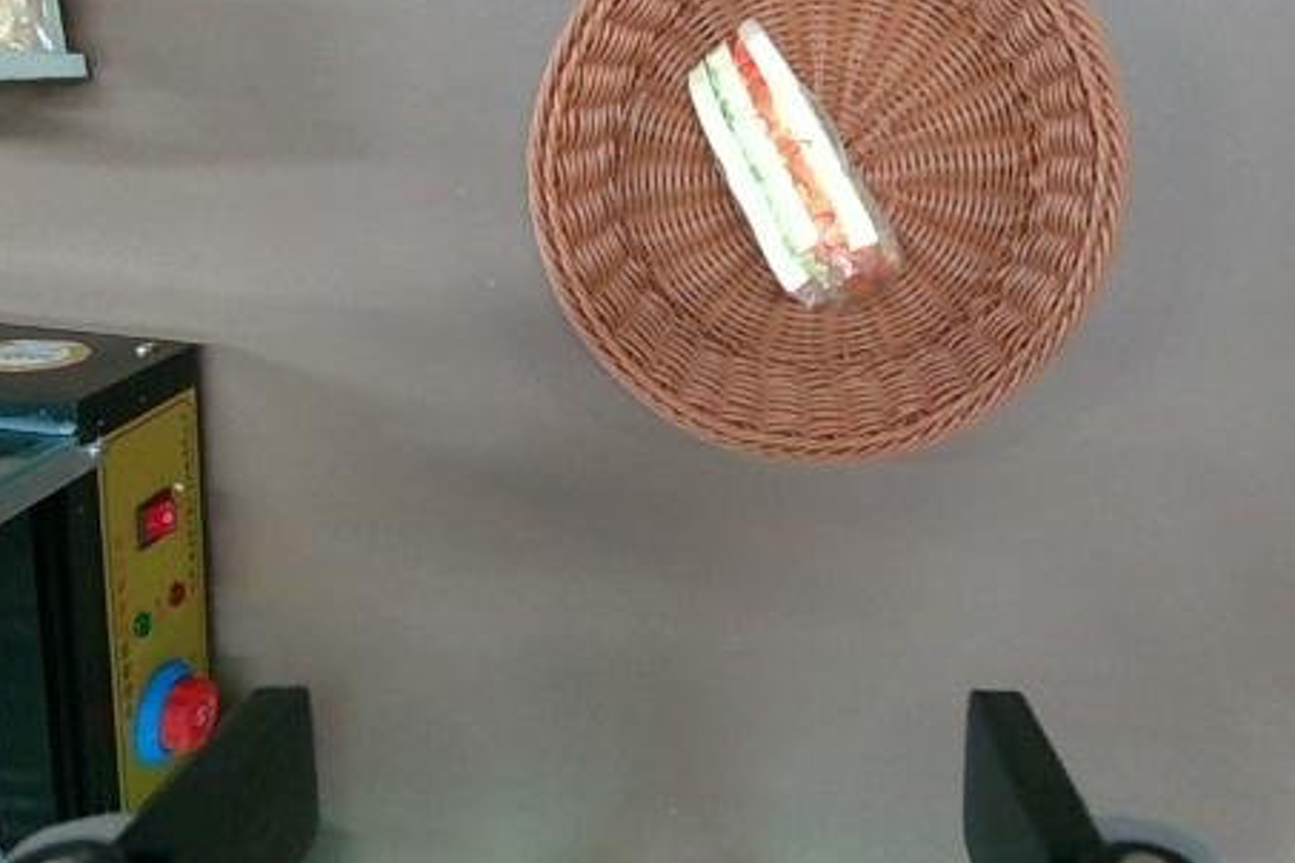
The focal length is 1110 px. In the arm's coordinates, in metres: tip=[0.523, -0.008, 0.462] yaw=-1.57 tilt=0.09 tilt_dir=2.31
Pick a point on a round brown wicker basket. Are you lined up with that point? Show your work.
Round brown wicker basket: at (638, 310)
Where the gripper would land: (759, 259)
Gap right in the picture ≈ -0.065 m
Gap up in the picture ≈ -0.025 m
Picture right, in the arm's axes = (cos(yaw), sin(yaw)) = (cos(-1.57), sin(-1.57)) = (0.001, -1.000)
Picture up, in the arm's axes = (-sin(yaw), cos(yaw)) = (1.000, 0.001)
Move = gap right × picture right + gap up × picture up = -0.065 × (0.001, -1.000) + (-0.025) × (1.000, 0.001) = (-0.025, 0.065) m
New position = tip + move = (0.523, -0.008) + (-0.025, 0.065) = (0.498, 0.057) m
Length of the move = √((-0.025)² + 0.065²) = 0.070 m
Lined up (within 0.02 m)? 0.070 ≥ 0.02, so no
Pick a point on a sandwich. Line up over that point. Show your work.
Sandwich: at (790, 167)
Where the gripper would land: (759, 259)
Gap right in the picture ≈ 0.018 m
Gap up in the picture ≈ 0.056 m
Picture right, in the arm's axes = (cos(yaw), sin(yaw)) = (cos(-1.57), sin(-1.57)) = (0.001, -1.000)
Picture up, in the arm's axes = (-sin(yaw), cos(yaw)) = (1.000, 0.001)
Move = gap right × picture right + gap up × picture up = 0.018 × (0.001, -1.000) + 0.056 × (1.000, 0.001) = (0.056, -0.018) m
New position = tip + move = (0.523, -0.008) + (0.056, -0.018) = (0.579, -0.026) m
Length of the move = √(0.056² + (-0.018)²) = 0.059 m
Already lined up (within 0.02 m)? 0.059 ≥ 0.02, so no
